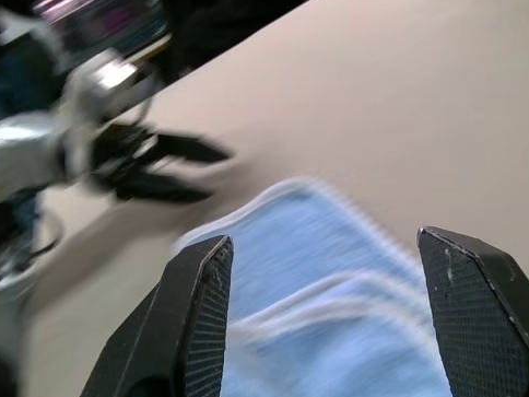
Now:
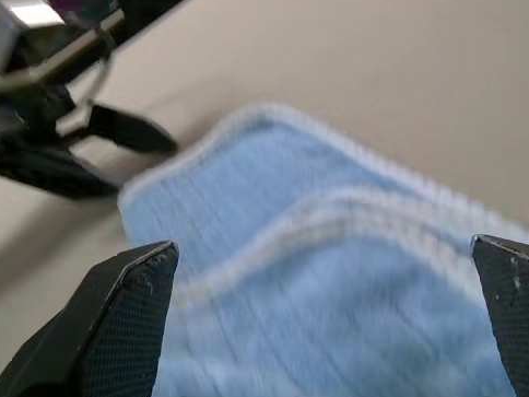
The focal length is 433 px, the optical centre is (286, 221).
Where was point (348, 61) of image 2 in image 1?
[376, 148]
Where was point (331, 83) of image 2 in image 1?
[360, 166]
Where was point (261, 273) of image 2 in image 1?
[295, 330]
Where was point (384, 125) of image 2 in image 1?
[401, 214]
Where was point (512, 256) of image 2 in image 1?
on the gripper
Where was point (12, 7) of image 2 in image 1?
[106, 80]
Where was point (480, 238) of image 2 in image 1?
on the gripper
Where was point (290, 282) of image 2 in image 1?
[317, 340]
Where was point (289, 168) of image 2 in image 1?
[321, 241]
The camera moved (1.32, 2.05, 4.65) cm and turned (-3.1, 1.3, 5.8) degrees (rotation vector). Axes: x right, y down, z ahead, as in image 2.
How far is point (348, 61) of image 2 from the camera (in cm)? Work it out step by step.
Match in image 1: (376, 148)
Lens distortion: small
Without the rotation = (376, 148) rotated by (3.1, -1.3, -5.8) degrees = (358, 116)
Shift in y = 116 - 61 = 55 px
Pixels from centre = 116 - 221 = -105 px
Depth = (focal length × move down - pixels from centre × move ahead) / shift = (433 × 2.05 - (-105) × 4.65) / 55 = (887.65 - (-488.25)) / 55 = 1375.9 / 55 = 25.0 cm
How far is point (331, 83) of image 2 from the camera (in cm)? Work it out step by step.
Match in image 1: (360, 166)
Lens distortion: small
Without the rotation = (360, 166) rotated by (3.1, -1.3, -5.8) degrees = (343, 136)
Shift in y = 136 - 83 = 53 px
Pixels from centre = 136 - 221 = -85 px
Depth = (focal length × move down - pixels from centre × move ahead) / shift = (433 × 2.05 - (-85) × 4.65) / 53 = (887.65 - (-395.25)) / 53 = 1282.9 / 53 = 24.2 cm
